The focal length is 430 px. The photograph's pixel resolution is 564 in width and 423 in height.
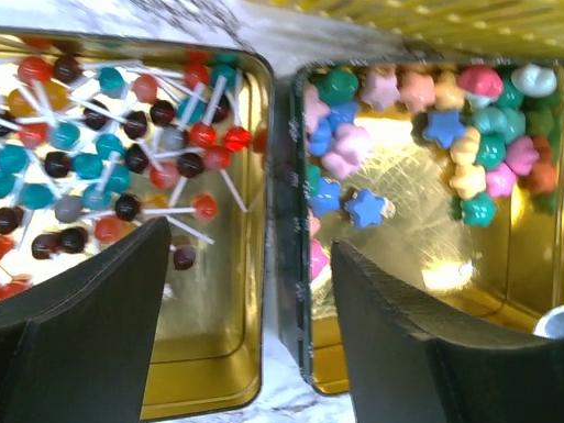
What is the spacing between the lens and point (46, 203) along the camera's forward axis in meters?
0.208

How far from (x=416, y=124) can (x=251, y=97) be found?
0.351 feet

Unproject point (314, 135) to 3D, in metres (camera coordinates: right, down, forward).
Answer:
(0.017, -0.040, 0.228)

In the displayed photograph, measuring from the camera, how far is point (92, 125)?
8.16 inches

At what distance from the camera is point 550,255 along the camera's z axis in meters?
0.272

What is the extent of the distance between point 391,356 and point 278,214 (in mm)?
165

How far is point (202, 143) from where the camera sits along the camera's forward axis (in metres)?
0.223

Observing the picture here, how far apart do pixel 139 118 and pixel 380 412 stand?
176 millimetres

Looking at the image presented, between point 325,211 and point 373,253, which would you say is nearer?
point 325,211

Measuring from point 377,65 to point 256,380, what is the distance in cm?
17.9

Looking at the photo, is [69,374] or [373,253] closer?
[69,374]

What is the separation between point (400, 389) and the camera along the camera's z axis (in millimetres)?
82

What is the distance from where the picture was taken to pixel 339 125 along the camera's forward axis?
0.780 ft

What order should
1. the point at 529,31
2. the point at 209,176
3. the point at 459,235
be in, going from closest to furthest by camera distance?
1. the point at 529,31
2. the point at 209,176
3. the point at 459,235

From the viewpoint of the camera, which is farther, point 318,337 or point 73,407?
point 318,337

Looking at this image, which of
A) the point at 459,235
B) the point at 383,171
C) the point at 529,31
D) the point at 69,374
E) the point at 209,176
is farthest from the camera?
the point at 459,235

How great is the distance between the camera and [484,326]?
0.261 ft

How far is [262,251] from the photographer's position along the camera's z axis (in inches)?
8.51

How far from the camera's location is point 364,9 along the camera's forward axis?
202mm

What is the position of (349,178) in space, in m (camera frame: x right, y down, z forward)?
(0.040, -0.020, 0.261)

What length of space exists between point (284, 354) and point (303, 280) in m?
0.084

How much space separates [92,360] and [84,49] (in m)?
0.161

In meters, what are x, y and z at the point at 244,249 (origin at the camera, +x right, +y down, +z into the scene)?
(-0.022, 0.022, 0.252)
